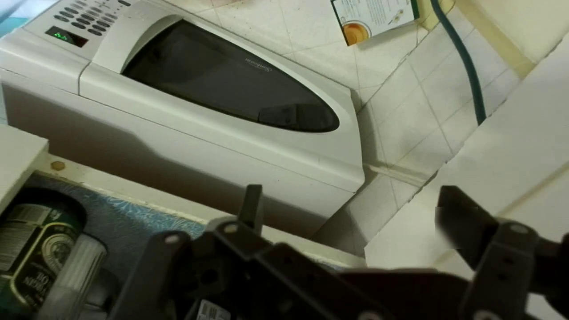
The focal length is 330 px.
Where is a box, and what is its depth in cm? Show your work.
Location: (368, 17)
Endpoints: (339, 22), (409, 22)
Size in pixels = 409 − 339 = 70 px
Real size ≈ 10.4 cm
Distance = focal length × real size ÷ size in pixels = 330 × 10.4 ÷ 70 = 49.0 cm
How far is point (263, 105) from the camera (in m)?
0.471
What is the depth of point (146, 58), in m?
0.421
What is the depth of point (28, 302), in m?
0.269
